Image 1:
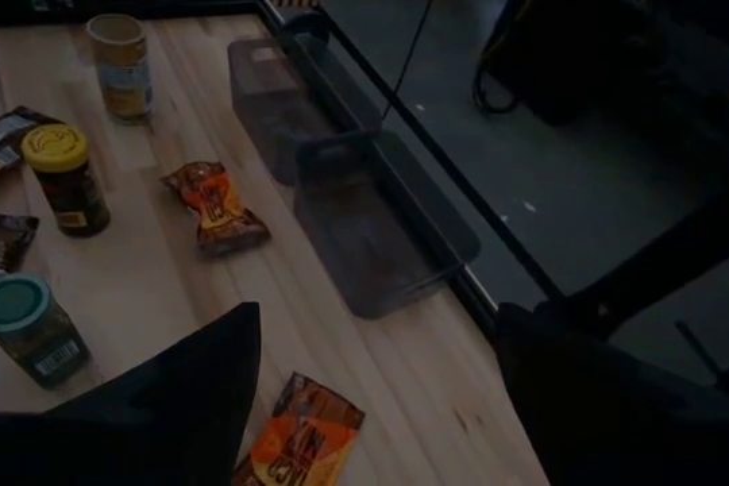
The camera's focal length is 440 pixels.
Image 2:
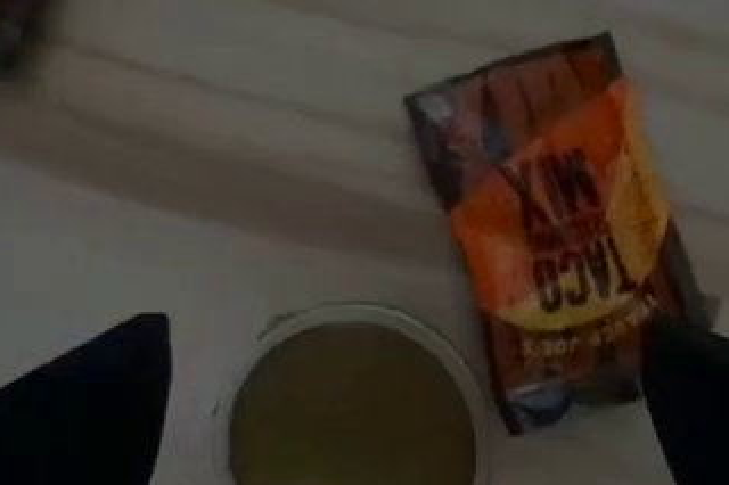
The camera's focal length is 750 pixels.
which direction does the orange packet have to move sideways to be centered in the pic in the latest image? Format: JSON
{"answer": "left"}
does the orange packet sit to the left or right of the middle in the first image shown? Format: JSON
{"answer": "left"}
